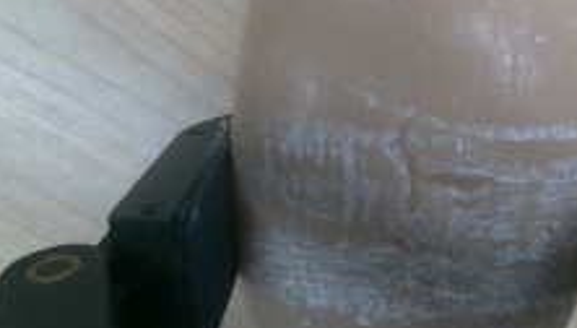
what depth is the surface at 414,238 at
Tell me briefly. Estimated at 2.8 inches.
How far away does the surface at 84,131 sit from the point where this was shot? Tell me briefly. It's about 5.1 inches away.
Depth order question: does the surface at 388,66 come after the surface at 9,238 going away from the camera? no
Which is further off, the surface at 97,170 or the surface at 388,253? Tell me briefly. That's the surface at 97,170.
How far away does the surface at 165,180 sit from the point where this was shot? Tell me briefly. Depth: 3.0 inches.
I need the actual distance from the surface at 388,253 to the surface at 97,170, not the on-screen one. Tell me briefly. I get 3.2 inches.
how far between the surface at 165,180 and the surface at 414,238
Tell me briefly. approx 1.3 inches
